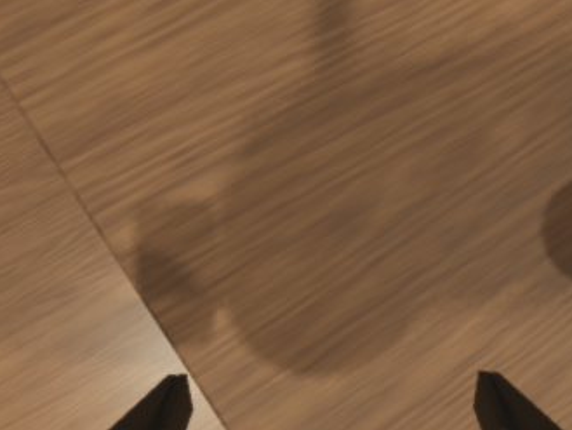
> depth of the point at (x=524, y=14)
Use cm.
roughly 17.3 centimetres
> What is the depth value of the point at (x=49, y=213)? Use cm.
roughly 80.4 centimetres
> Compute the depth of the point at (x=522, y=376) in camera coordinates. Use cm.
roughly 17.5 centimetres
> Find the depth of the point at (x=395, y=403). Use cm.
roughly 17.1 centimetres
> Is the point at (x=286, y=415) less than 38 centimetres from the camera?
yes
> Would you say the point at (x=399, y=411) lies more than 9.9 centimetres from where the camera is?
yes
